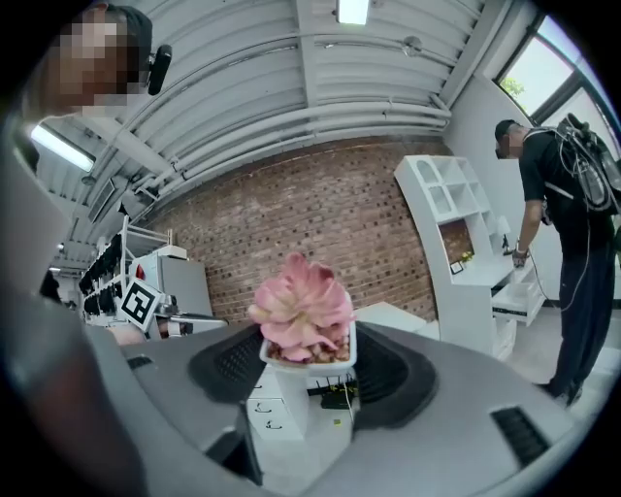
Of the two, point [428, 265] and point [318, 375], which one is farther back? Point [428, 265].
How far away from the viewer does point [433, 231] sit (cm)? 100.6 centimeters.
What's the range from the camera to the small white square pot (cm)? 7.1 centimeters.
